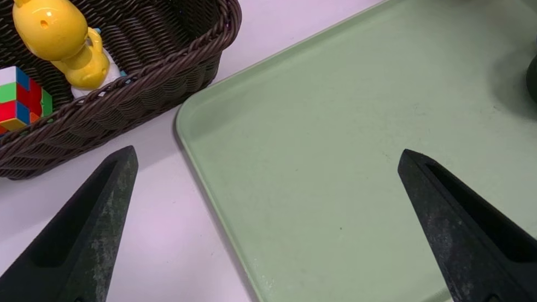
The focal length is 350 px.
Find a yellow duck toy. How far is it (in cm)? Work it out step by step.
Location: (57, 35)
Edges: (41, 57), (79, 11)
Apparent span = sqrt((79 - 41)^2 + (57 - 11)^2) = 60 px
True span: about 4.8 cm
Distance = focal length * true span / apparent span = 350 * 4.8 / 60 = 28.0 cm
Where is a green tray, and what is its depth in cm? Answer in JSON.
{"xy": [402, 81], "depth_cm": 34.4}
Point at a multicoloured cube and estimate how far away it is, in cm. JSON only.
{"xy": [4, 101], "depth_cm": 30.5}
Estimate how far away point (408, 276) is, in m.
0.28
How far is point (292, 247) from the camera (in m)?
0.30
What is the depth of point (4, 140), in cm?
25.7
